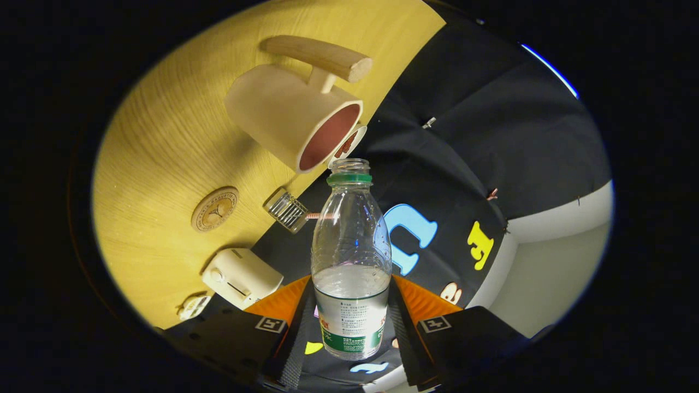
Question: Which of the cream cup near (292, 111) and the surface at (422, 178) is at the greater distance from the camera?
a) the surface at (422, 178)
b) the cream cup near (292, 111)
Answer: a

Question: So how much further back is the cream toaster near (240, 275) than the surface at (367, 281), then?
a) 338 mm
b) 179 mm
Answer: b

Question: What's nearer the camera in this picture, the surface at (388, 151) or the surface at (383, 287)?
a) the surface at (383, 287)
b) the surface at (388, 151)
Answer: a

Question: So which is further, the surface at (374, 291) or the surface at (431, 220)?
a) the surface at (431, 220)
b) the surface at (374, 291)
Answer: a

Question: Say the depth of the surface at (460, 100).
a) 698 mm
b) 1443 mm
Answer: a

